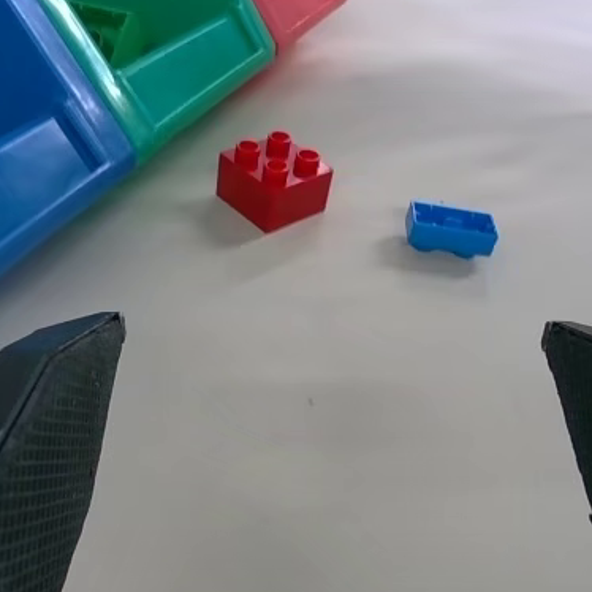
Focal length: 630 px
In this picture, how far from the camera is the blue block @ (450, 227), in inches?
Around 8.9 in.
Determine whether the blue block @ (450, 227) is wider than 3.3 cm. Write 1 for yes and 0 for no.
0
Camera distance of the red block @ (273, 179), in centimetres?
21.6 cm, roughly.
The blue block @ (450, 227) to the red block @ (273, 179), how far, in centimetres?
Roughly 6.6 cm.
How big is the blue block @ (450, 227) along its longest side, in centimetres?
close to 3.3 cm
